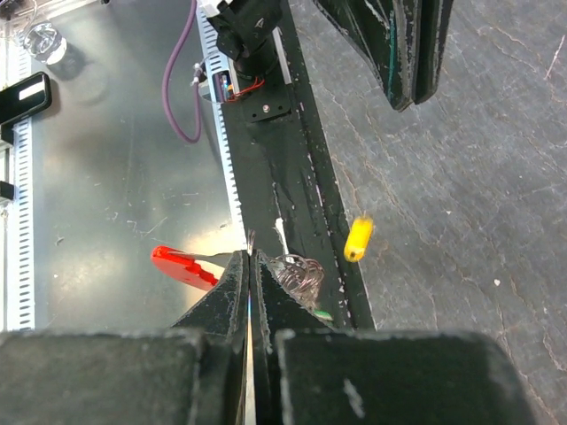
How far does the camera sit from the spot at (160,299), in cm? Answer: 52.9 cm.
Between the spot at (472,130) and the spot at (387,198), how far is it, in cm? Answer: 14.3 cm.
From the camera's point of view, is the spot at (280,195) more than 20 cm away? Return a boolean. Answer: True
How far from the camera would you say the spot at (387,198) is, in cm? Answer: 51.6 cm.
